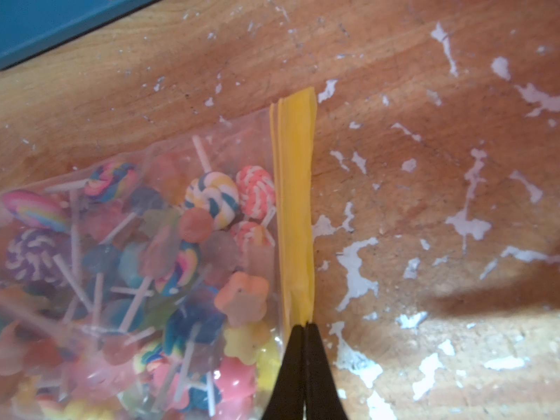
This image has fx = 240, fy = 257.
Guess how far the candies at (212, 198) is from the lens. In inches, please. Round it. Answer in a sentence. It's 5 inches away.
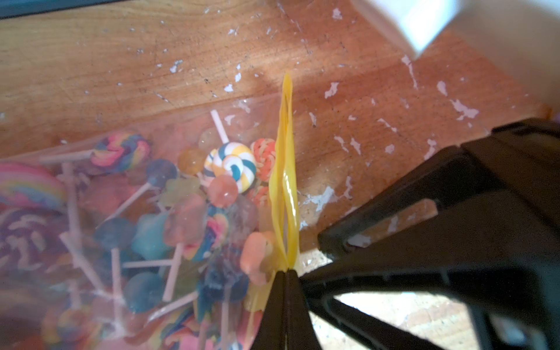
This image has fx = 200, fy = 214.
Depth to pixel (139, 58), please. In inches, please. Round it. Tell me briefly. Roughly 4 inches from the viewpoint.
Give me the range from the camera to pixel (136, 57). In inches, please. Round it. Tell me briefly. Roughly 4 inches from the viewpoint.
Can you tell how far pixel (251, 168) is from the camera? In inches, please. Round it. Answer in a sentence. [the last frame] Pixel (251, 168) sits about 4 inches away.
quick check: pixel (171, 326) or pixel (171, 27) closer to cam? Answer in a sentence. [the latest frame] That would be pixel (171, 326).
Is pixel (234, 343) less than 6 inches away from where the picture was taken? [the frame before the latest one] yes
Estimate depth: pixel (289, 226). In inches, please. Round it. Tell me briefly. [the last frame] Roughly 4 inches from the viewpoint.
